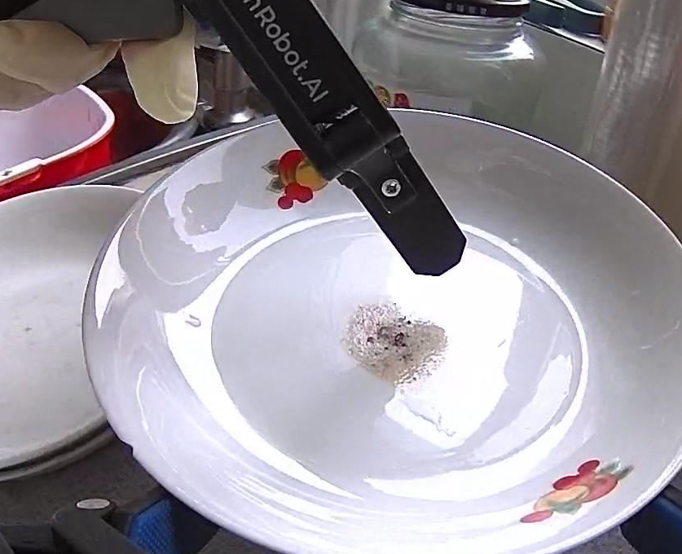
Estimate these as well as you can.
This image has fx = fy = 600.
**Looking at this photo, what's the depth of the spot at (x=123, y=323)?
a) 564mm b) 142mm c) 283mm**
b)

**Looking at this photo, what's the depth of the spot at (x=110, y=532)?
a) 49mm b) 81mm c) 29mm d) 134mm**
b)

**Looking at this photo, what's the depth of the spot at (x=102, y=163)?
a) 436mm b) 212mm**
a)

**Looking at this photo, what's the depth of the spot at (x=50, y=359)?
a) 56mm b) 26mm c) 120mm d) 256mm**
d)

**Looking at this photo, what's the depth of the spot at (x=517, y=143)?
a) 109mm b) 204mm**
b)

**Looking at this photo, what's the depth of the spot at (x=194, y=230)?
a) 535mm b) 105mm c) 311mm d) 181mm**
d)

